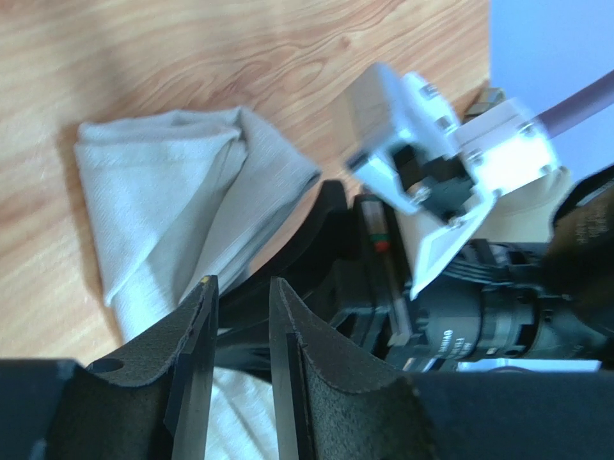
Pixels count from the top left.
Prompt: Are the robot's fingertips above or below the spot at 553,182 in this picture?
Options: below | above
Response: below

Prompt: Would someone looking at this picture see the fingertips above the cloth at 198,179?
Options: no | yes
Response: no

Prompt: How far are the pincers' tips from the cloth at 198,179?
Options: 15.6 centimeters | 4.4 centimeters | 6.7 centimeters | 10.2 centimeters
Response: 10.2 centimeters

